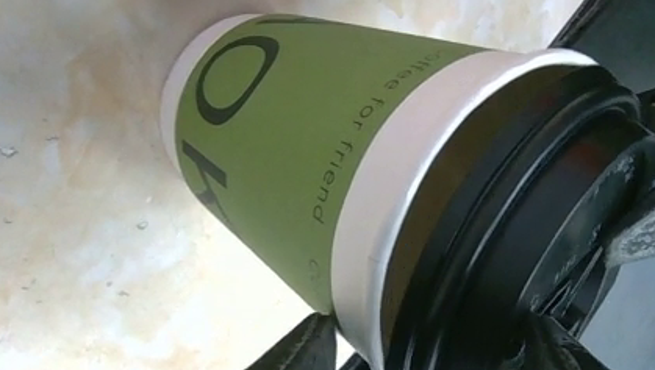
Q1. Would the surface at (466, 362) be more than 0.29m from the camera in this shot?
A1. no

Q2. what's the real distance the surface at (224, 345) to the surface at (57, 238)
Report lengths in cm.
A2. 8.2cm

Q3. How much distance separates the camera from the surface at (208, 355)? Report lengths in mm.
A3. 253mm

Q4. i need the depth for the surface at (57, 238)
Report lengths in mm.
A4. 199mm

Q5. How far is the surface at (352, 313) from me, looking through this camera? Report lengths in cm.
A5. 13.9cm

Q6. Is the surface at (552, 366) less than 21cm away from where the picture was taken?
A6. yes

